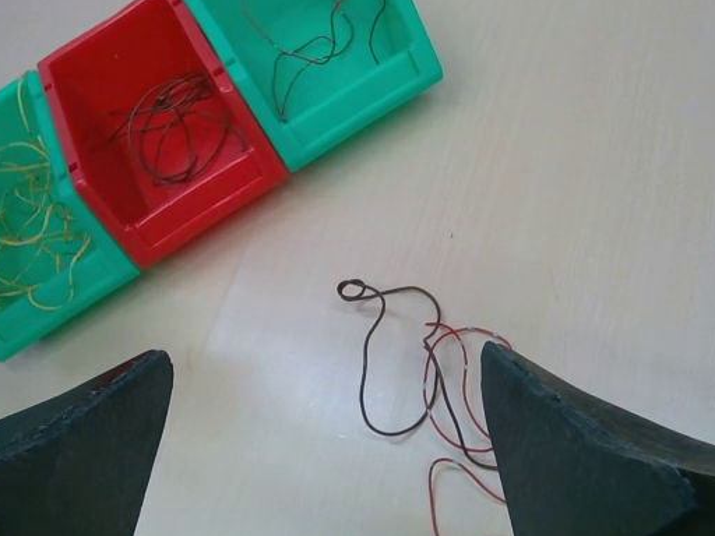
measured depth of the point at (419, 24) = 0.35 m
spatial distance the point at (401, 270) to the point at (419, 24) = 0.16 m
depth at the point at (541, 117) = 0.36 m
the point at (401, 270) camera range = 0.34 m
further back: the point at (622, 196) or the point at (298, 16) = The point at (298, 16)
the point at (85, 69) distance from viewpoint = 0.42 m
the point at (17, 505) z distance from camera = 0.08 m
